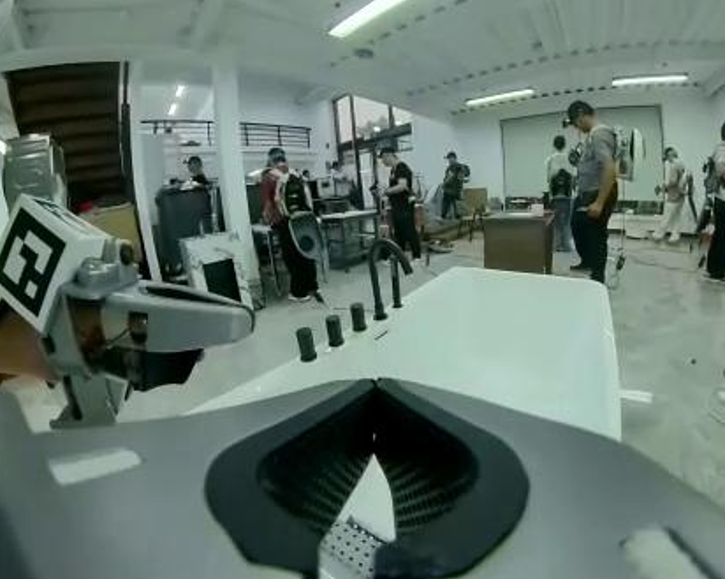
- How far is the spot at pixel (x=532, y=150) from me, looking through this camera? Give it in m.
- 4.03 m
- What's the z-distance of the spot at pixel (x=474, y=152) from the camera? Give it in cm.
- 461 cm
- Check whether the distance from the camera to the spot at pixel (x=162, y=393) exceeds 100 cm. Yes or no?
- Yes
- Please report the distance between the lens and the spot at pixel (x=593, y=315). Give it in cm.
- 76 cm
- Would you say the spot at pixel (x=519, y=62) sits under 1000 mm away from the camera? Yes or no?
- No
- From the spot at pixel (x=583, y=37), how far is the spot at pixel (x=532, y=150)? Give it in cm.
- 247 cm
